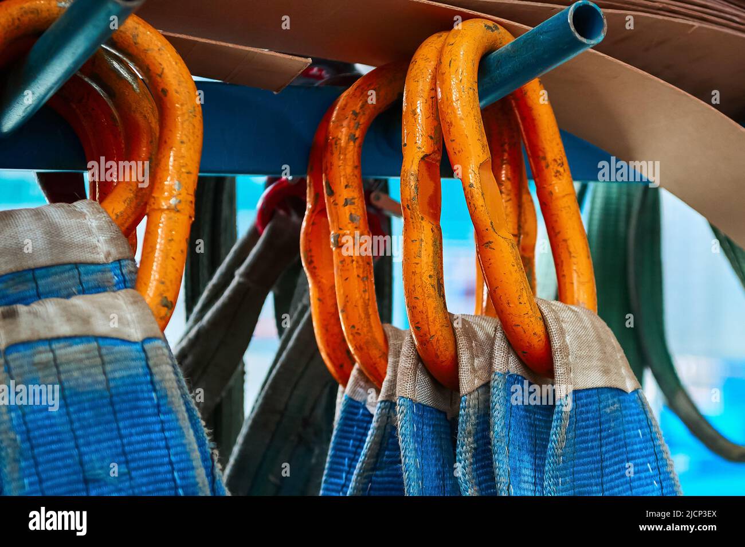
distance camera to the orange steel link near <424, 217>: 0.952 meters.
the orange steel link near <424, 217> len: 0.250 meters.
